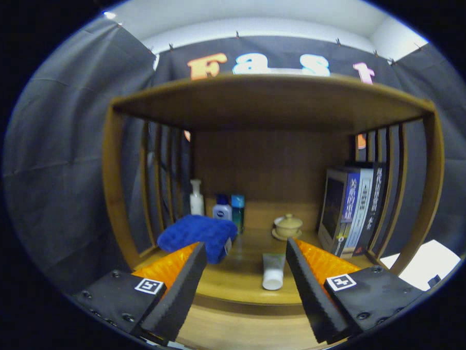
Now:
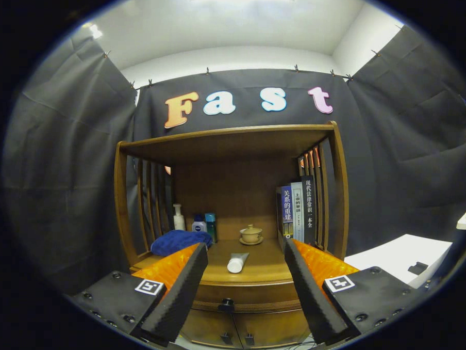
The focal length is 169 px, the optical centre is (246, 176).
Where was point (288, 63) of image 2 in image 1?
[328, 37]
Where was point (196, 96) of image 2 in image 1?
[224, 57]
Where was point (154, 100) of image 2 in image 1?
[175, 64]
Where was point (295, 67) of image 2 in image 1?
[337, 40]
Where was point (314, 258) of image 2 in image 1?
on the gripper
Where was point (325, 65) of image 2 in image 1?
[366, 46]
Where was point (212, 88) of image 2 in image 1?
[243, 50]
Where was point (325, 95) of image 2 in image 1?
[371, 73]
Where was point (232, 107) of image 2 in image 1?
[270, 70]
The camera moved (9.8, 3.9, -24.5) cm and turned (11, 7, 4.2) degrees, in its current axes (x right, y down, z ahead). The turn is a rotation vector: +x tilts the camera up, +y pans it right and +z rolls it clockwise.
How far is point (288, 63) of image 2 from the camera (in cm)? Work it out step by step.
In image 1: (328, 37)
Lens distortion: too large to triangulate
Depth by eye ≈ 144.8 cm
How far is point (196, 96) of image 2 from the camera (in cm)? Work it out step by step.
In image 1: (224, 57)
Lens distortion: too large to triangulate
Depth by eye ≈ 124.6 cm
